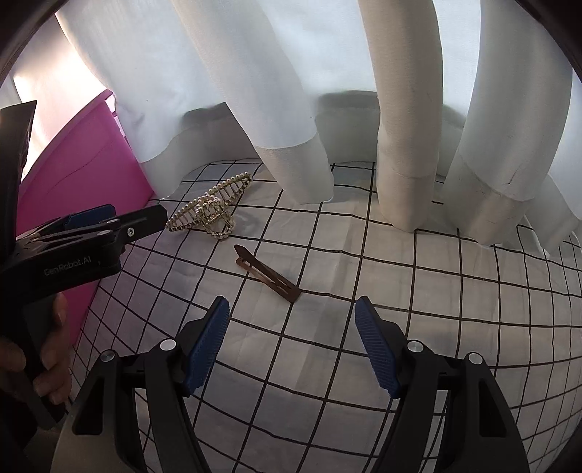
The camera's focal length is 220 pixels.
**For this image, determine the depth of the flat brown metal hair clip. Answer in meters. Format: JSON**
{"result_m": 0.177}

**So how far away from us is the point at column 323, row 311 in this picture (meters)? Format: JSON**
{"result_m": 0.166}

